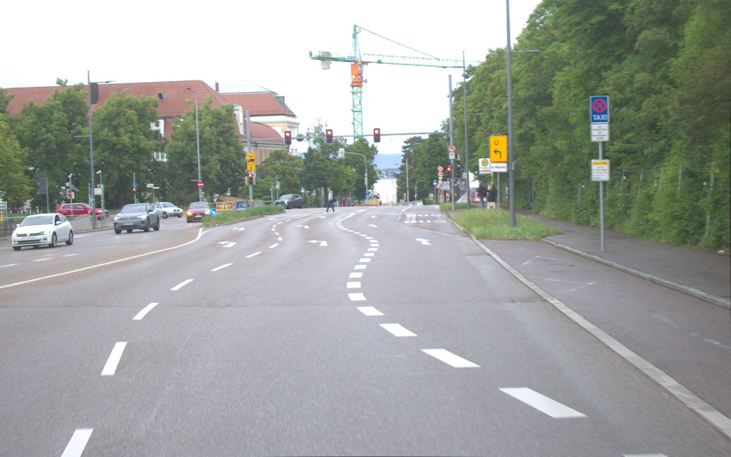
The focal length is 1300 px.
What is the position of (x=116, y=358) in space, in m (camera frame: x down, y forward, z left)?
(1.33, 13.04, 2.47)

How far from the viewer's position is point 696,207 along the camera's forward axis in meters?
32.4

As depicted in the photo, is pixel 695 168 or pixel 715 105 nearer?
pixel 715 105

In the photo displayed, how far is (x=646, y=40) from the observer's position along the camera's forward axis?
45.6 metres

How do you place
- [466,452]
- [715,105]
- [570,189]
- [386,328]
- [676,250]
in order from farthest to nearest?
[570,189]
[676,250]
[715,105]
[386,328]
[466,452]

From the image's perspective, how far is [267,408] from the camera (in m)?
9.75

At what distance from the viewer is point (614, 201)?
1962 inches

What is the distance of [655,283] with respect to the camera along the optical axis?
70.7 ft

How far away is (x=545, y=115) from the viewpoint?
73787 millimetres

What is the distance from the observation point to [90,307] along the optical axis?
1933 centimetres

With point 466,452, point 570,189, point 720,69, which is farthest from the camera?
point 570,189

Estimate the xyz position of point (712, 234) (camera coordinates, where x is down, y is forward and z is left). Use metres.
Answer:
(0.24, 31.78, -8.52)

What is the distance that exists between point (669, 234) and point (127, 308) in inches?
840

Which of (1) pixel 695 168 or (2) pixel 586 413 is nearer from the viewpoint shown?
(2) pixel 586 413

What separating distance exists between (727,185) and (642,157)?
11.2m

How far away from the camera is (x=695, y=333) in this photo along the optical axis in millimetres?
14083

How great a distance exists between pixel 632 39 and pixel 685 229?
48.2 ft

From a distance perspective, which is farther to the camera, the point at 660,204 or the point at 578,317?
the point at 660,204

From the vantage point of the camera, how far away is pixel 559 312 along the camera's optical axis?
17.5 m

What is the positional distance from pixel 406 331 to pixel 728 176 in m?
17.5

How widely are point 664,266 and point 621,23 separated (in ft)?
76.1

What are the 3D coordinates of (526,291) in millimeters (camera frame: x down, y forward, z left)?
(1104, 21564, -2703)

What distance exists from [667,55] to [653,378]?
34.2 metres
